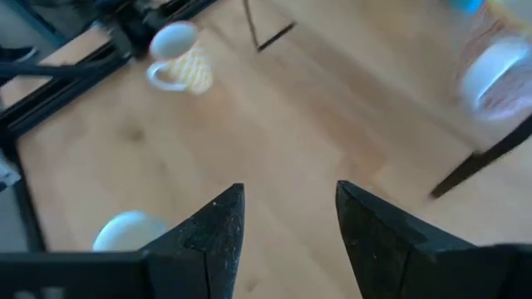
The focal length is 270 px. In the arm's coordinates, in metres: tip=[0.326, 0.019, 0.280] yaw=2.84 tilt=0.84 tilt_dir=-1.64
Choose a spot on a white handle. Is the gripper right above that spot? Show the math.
White handle: at (176, 86)
Spot straight below the gripper: (326, 256)
Error right in the picture ≈ -0.238 m
Error up in the picture ≈ 0.286 m
Picture right, in the arm's axes = (cos(yaw), sin(yaw)) = (cos(2.84), sin(2.84)) = (-0.955, 0.297)
Picture up, in the arm's axes = (-sin(yaw), cos(yaw)) = (-0.297, -0.955)
Move = error right × picture right + error up × picture up = -0.238 × (-0.955, 0.297) + 0.286 × (-0.297, -0.955) = (0.142, -0.344) m
Target = tip + move = (0.326, 0.019) + (0.142, -0.344) = (0.468, -0.325) m
Distance to move = √(0.142² + (-0.344)²) = 0.372 m
Lined up (within 0.02 m)? 0.372 ≥ 0.02, so no
